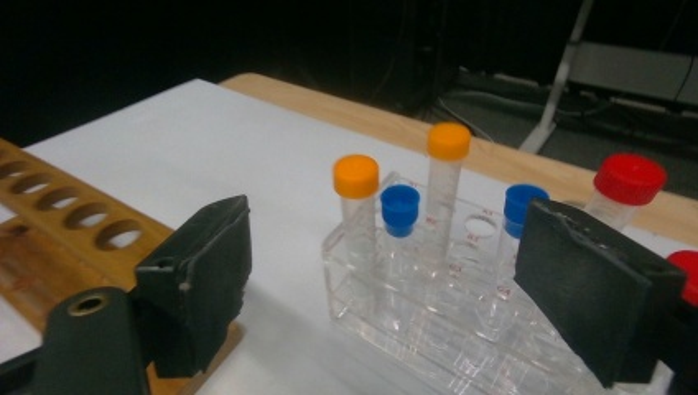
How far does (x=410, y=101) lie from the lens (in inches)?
63.13

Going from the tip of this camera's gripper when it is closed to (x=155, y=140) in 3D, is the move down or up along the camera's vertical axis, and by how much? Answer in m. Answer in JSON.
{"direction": "up", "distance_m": 0.074}

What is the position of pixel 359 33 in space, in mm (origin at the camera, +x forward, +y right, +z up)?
(1467, 46, 671)

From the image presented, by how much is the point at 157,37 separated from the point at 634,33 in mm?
1719

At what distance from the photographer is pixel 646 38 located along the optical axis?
140.0cm

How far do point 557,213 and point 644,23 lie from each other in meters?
1.835

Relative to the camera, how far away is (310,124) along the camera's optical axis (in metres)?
0.439

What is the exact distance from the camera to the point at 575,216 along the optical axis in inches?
3.17

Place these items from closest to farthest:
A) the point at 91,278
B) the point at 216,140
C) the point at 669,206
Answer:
the point at 91,278, the point at 669,206, the point at 216,140

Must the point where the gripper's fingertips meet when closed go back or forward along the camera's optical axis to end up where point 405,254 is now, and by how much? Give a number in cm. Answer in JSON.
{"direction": "forward", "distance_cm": 7.5}

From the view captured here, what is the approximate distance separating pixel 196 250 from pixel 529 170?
39.2cm

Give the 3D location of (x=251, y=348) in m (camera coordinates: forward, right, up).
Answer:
(0.223, -0.061, -0.095)

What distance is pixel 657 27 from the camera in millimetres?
1368

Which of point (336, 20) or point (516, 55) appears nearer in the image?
point (336, 20)

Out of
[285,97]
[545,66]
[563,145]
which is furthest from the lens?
[545,66]

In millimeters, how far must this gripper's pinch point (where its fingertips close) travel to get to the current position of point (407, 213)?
36

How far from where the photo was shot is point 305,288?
256 millimetres

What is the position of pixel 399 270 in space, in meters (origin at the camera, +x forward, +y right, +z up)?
(0.180, 0.026, -0.037)

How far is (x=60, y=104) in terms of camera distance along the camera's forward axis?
0.729 m

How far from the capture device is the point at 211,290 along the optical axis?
0.072 metres

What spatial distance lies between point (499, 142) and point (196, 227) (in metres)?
1.606

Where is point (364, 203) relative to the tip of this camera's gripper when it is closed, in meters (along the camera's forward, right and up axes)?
(0.051, -0.001, 0.004)

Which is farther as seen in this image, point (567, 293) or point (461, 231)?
point (461, 231)

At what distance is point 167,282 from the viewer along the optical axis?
0.061 m

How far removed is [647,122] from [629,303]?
6.667 feet

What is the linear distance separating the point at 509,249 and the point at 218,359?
6.98 inches

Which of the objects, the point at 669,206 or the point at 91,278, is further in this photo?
the point at 669,206
